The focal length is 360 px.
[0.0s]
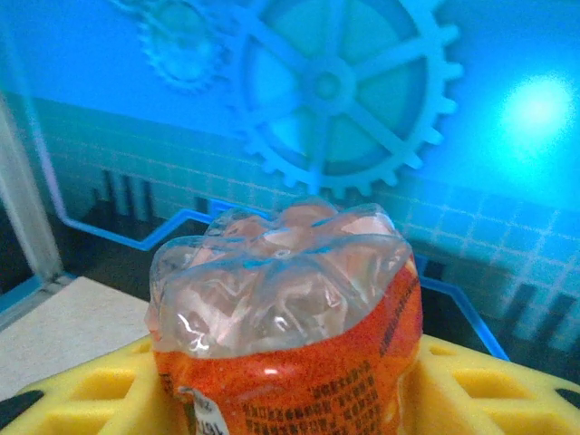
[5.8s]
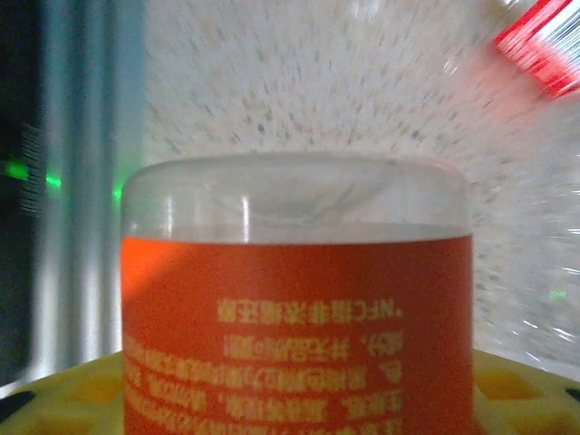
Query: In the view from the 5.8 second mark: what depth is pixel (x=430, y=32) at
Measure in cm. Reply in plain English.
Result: The camera is 17.9 cm from pixel (x=430, y=32).
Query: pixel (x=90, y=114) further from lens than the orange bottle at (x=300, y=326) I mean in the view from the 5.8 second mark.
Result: yep
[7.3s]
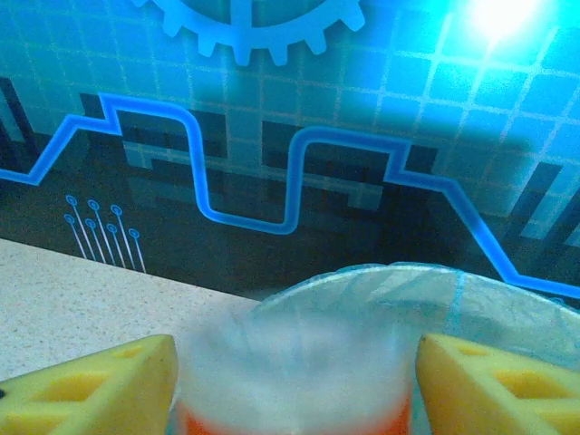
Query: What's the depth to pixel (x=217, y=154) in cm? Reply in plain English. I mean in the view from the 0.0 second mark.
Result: Estimated at 52.3 cm.
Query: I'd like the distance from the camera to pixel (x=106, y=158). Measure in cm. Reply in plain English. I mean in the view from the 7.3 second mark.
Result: I'd estimate 44.3 cm.
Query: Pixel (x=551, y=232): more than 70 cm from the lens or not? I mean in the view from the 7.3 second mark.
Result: nope
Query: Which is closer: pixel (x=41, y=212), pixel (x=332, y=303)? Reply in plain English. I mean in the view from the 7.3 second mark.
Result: Pixel (x=332, y=303), by the look of it.
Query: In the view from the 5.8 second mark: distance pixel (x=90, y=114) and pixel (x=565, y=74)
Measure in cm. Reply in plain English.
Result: That's roughly 22.0 cm.
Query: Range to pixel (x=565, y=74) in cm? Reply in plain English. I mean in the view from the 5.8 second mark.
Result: Estimated at 14.8 cm.
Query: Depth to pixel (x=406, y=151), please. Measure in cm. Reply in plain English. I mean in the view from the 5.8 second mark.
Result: Pixel (x=406, y=151) sits about 17.3 cm away.
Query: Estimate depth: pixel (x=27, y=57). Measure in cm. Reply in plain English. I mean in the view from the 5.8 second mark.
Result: It's roughly 17.4 cm from the lens.
